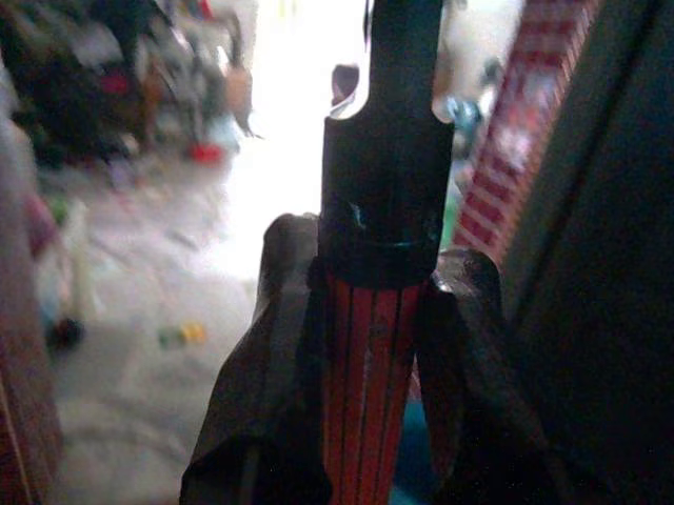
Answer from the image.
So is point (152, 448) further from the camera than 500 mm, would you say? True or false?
True.
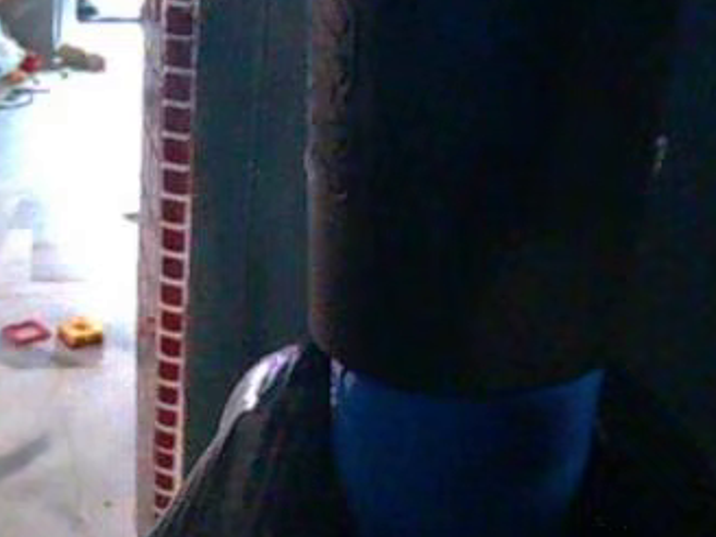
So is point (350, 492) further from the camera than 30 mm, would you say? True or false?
True.
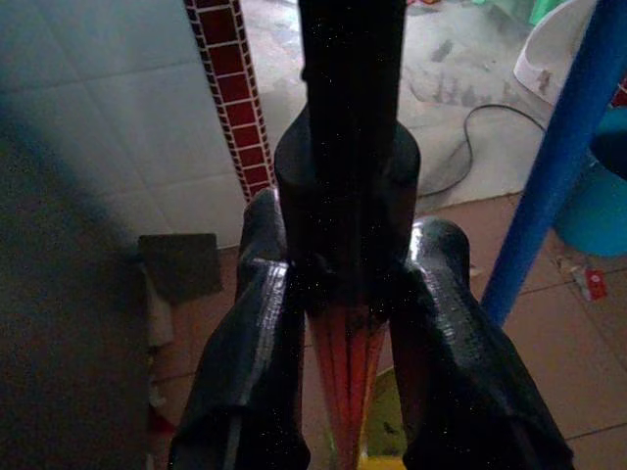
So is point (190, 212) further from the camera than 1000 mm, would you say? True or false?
False.
